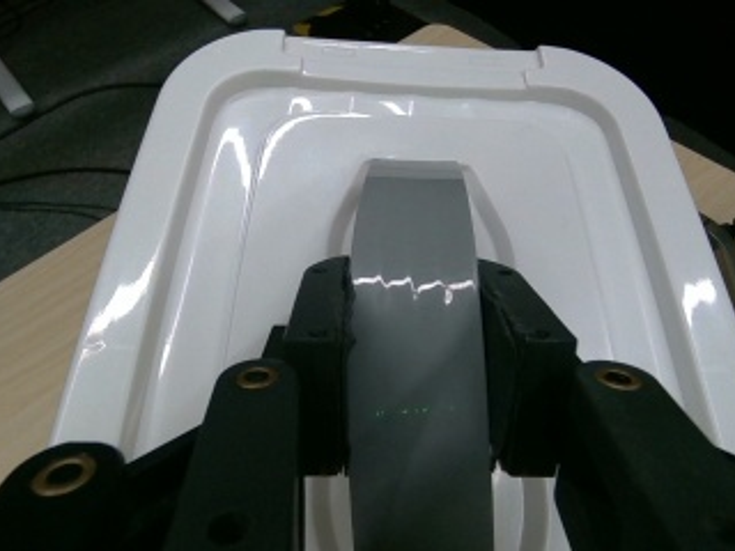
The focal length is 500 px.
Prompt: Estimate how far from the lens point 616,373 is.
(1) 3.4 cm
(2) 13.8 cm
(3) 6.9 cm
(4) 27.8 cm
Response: 3

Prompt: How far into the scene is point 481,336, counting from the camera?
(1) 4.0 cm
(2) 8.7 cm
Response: 2

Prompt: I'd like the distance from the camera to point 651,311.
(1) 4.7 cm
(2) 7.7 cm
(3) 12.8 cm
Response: 3

